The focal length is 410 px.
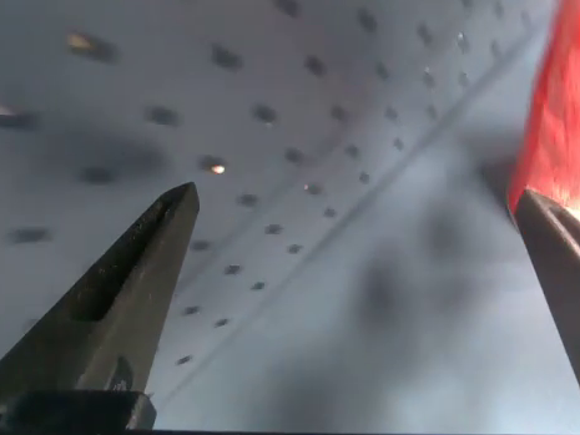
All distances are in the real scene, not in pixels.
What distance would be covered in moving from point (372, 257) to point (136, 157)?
0.116 m

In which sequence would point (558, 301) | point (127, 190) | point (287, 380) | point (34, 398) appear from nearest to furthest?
point (34, 398)
point (558, 301)
point (127, 190)
point (287, 380)

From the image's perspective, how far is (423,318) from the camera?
0.583ft

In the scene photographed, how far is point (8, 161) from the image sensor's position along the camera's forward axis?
10.6 cm

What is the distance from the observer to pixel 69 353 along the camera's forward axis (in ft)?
0.247

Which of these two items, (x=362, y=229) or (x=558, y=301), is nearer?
(x=558, y=301)

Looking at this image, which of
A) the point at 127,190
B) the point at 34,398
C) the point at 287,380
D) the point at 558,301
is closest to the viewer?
the point at 34,398

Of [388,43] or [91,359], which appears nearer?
[91,359]

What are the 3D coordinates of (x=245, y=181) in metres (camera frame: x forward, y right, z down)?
(0.155, -0.016, -0.013)

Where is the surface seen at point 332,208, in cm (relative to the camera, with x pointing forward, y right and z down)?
(19.9, 2.1, -0.4)

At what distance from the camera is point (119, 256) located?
9.7 centimetres

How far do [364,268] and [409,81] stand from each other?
8.7 centimetres

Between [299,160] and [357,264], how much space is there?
0.061 metres

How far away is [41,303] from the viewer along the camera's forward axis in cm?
13.4

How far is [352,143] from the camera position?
0.180 m

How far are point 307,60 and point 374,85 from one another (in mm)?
39

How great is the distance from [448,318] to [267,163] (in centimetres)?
10.2

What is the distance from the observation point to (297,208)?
0.183 m

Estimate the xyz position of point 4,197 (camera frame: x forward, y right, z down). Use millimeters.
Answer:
(110, -71, -5)

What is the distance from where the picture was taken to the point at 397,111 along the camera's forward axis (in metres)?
0.185

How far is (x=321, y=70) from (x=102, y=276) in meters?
0.099

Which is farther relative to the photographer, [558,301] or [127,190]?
[127,190]

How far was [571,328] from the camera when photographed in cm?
9.1
